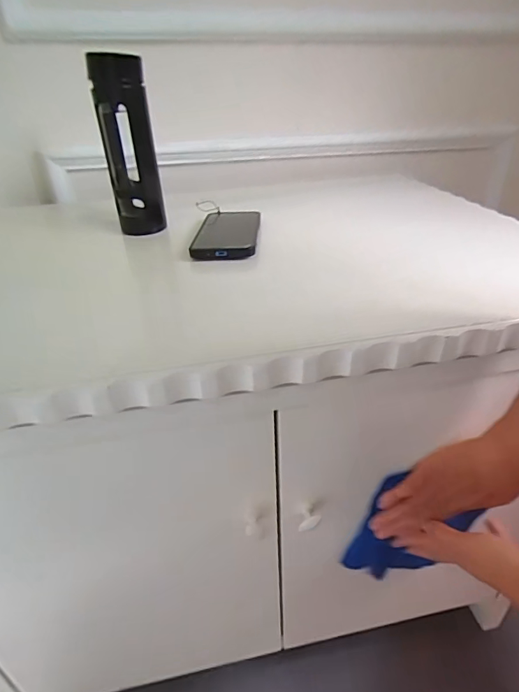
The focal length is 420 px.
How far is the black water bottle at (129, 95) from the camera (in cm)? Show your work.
Edge pixels: (110, 52), (140, 236)
True size ~ 24.6 cm
Size in the image = sqrt((140 - 110)**2 + (236 - 52)**2) = 186 px
Depth = focal length * true size / size in the image = 420 * 24.6 / 186 = 55.5 cm
